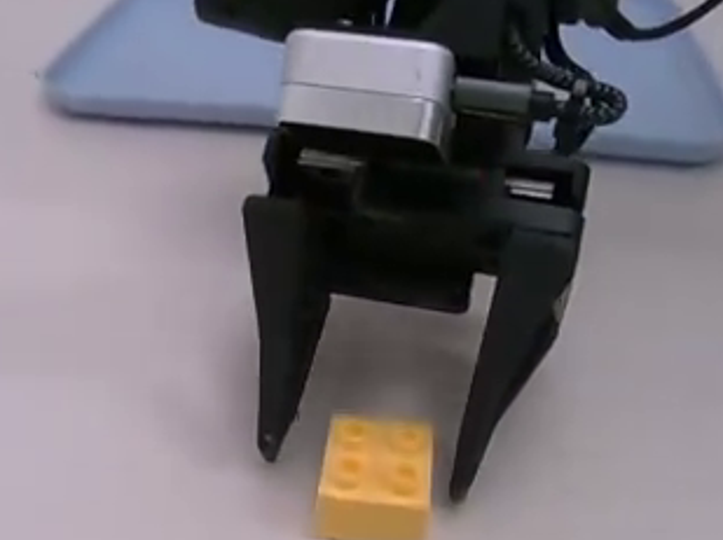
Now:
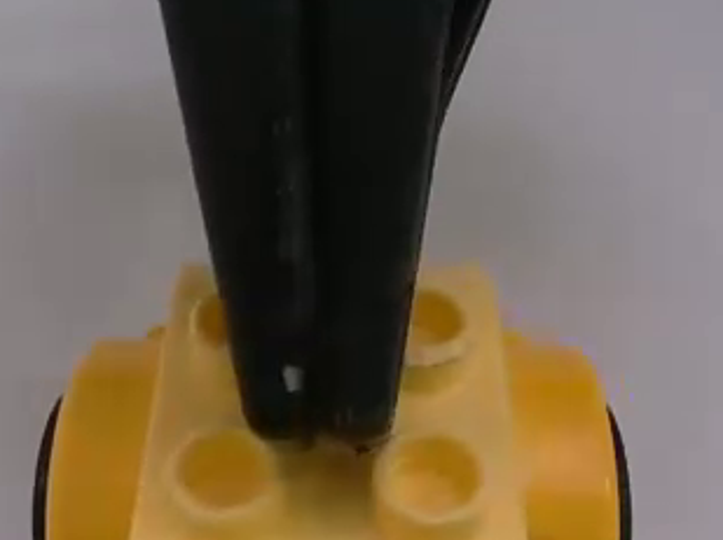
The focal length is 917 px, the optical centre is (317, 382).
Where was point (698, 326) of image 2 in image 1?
out of view
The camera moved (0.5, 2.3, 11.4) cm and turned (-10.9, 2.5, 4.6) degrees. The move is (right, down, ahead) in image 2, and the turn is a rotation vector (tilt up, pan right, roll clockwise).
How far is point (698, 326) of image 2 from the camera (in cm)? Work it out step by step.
Same point in image 1: out of view, so can't triangulate
Depth by eye ≈ 14.4 cm
